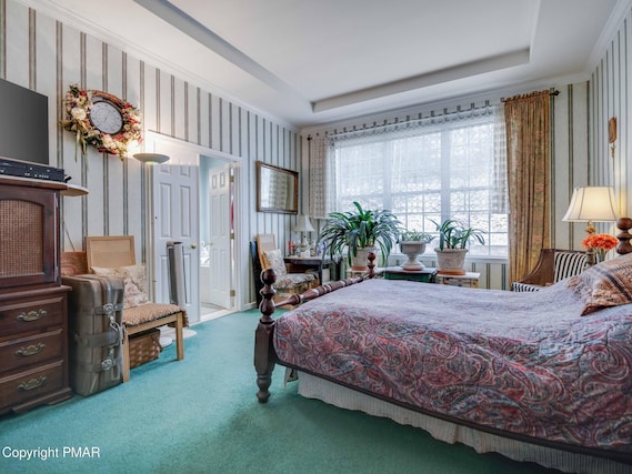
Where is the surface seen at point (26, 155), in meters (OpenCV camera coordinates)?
(-2.01, -0.56, 2.16)

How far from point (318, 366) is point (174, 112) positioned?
9.92ft

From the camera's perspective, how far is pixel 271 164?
4689 mm

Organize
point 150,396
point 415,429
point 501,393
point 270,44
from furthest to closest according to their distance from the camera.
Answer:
point 270,44 > point 150,396 > point 415,429 > point 501,393

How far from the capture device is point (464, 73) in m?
3.62

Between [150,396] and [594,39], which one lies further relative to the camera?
[594,39]

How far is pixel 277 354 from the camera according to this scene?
187 cm

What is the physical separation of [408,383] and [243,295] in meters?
3.17

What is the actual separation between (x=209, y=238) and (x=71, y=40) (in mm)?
2784

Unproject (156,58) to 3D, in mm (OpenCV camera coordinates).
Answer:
(-1587, -1774, 3099)

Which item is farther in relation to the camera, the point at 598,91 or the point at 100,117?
the point at 598,91

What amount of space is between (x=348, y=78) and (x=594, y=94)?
2628mm

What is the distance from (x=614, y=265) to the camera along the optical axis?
4.84 ft

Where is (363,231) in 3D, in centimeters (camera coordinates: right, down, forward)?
(62, -7, 411)

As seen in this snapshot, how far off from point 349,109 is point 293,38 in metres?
1.65

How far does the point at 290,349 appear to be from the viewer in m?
1.80

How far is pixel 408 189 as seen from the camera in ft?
15.0

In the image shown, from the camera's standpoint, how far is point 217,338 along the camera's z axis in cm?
315

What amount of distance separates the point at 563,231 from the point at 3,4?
5.45 meters

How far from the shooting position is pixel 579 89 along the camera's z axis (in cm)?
354

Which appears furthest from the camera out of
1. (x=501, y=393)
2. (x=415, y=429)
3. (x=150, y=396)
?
(x=150, y=396)

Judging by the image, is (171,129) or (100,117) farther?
(171,129)

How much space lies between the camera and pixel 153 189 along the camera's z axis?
10.3ft
